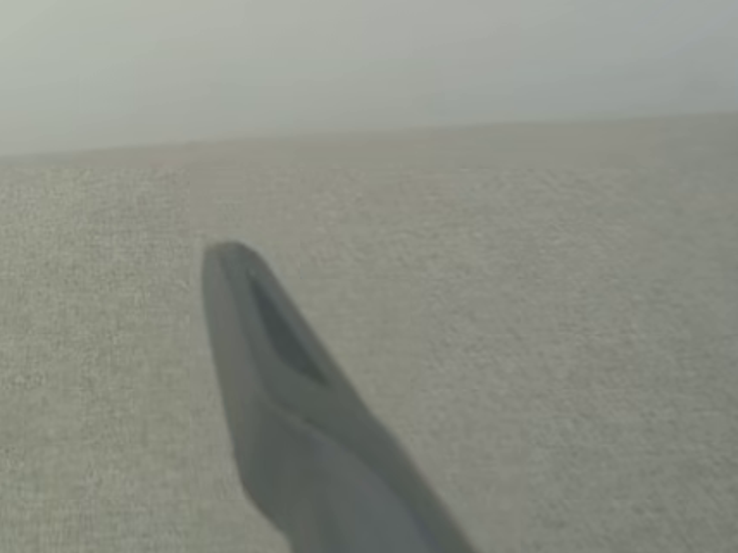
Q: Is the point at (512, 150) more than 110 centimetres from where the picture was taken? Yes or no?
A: no
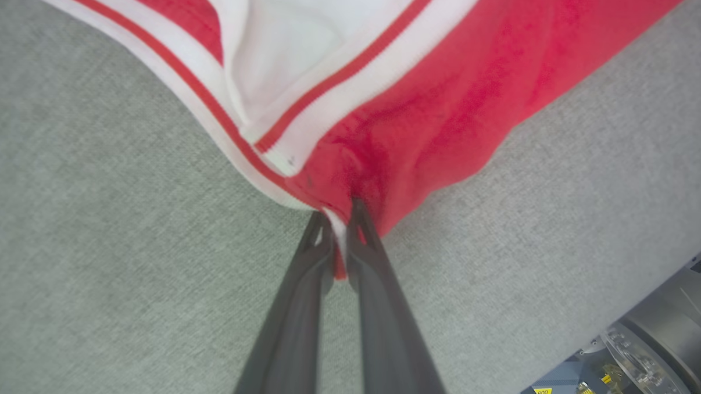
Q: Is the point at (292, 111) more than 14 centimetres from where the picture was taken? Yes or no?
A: no
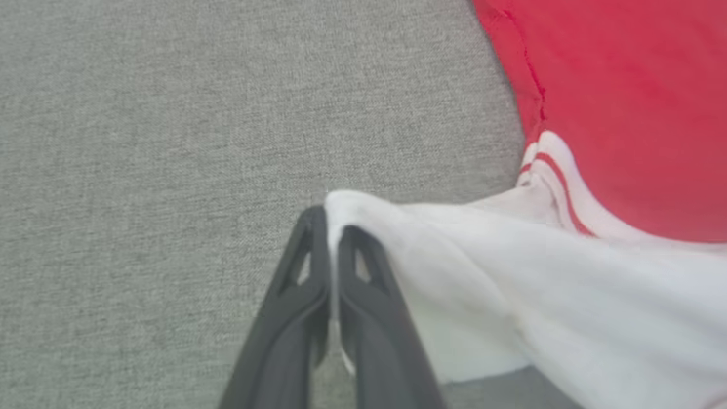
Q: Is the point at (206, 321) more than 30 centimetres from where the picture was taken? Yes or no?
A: no
